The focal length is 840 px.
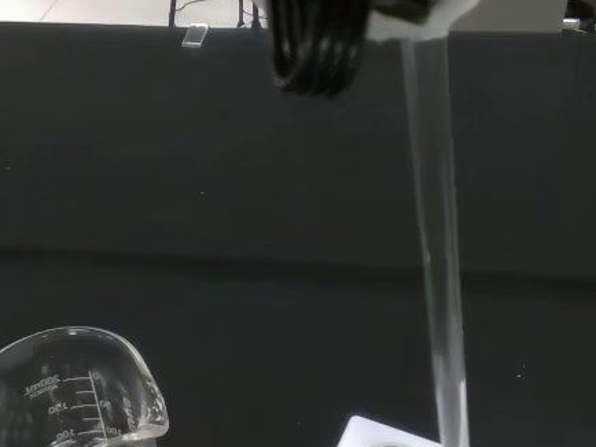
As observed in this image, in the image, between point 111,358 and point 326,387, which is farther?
point 326,387

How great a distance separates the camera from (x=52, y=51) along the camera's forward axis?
2.423 feet

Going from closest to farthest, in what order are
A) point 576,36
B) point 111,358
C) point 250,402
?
point 111,358
point 250,402
point 576,36

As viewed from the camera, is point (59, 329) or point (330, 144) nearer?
point (59, 329)

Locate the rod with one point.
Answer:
(438, 285)

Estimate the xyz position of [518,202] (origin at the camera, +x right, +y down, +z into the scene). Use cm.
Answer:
(14.4, -1.4, 55.5)

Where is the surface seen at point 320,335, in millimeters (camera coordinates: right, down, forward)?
(12, 61, 461)

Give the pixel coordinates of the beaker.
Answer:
[66,436]

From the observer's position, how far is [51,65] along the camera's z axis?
71.7 centimetres

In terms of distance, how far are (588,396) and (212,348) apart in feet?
0.636

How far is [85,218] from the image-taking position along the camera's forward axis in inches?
21.50

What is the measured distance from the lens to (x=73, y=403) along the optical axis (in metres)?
0.355

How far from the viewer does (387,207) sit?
552 mm

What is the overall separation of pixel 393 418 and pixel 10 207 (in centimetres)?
29.6

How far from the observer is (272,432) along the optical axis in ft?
1.348

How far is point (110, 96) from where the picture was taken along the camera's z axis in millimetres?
673

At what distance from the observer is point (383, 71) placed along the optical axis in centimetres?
69.9

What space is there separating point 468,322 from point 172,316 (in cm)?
16.6

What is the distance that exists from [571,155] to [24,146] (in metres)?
0.396
